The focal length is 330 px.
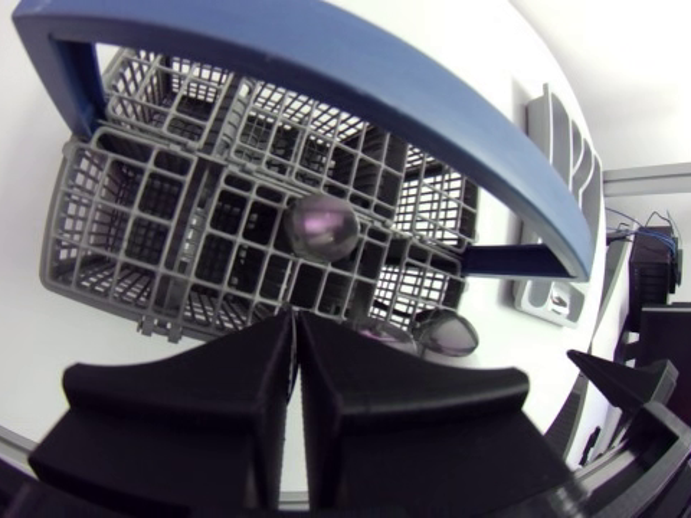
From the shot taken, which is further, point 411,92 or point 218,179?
point 218,179

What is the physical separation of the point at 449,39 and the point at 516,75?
6.88 inches

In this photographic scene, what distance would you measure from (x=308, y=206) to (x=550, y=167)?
0.309 ft

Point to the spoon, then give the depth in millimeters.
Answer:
[324, 228], 135 millimeters

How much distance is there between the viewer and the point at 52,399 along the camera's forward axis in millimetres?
170

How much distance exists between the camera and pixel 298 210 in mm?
134

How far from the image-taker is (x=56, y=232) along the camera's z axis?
8.6 centimetres

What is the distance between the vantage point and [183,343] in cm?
22.8

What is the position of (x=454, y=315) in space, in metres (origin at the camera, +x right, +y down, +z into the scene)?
(0.062, 0.033, 0.177)

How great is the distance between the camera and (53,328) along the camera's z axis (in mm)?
174

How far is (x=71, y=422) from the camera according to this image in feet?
0.103

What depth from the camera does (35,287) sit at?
16.5 cm

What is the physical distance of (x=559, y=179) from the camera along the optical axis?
7.4 cm

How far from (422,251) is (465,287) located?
1.66 inches

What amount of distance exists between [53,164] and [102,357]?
0.521ft

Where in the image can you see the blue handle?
(324, 87)

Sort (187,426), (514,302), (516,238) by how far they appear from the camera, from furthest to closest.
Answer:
(516,238) → (514,302) → (187,426)

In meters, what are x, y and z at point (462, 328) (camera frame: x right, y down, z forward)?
(0.066, 0.039, 0.171)

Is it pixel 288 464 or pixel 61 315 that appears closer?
pixel 61 315
